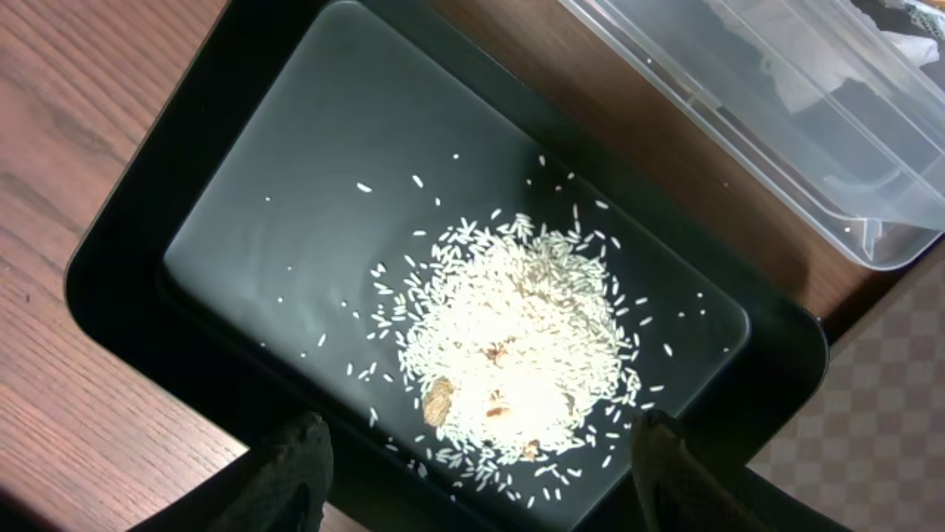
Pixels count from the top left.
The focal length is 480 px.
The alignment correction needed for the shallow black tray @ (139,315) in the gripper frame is 15.5 cm left and 4.4 cm down.
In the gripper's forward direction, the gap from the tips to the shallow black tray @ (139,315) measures 11.6 cm.
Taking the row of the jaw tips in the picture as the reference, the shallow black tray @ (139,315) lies above it.
